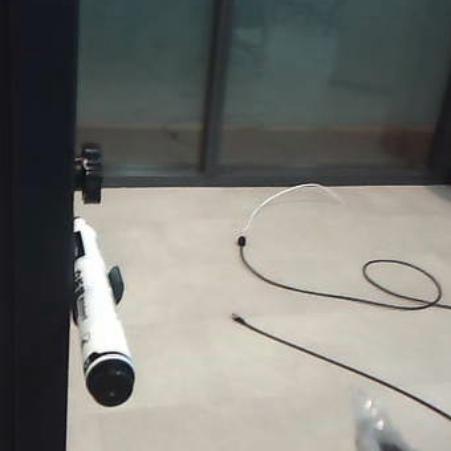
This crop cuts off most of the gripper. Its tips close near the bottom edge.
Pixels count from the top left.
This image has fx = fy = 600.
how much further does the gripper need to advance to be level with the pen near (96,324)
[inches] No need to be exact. 3 in
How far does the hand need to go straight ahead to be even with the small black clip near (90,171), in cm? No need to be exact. 12 cm
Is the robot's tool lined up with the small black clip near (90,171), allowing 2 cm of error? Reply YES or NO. NO
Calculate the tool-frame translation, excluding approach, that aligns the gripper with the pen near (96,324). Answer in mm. 20 mm to the left, 62 mm down
